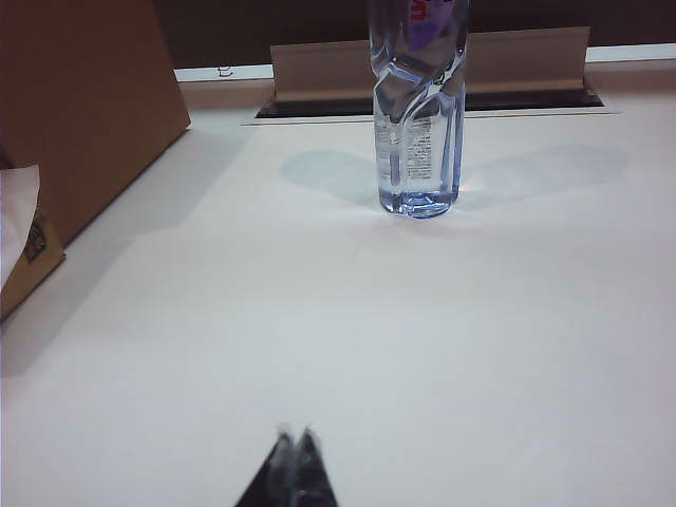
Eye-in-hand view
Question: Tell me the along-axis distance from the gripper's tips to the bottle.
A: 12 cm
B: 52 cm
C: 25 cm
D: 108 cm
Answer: C

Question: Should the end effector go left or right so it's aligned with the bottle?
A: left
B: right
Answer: B

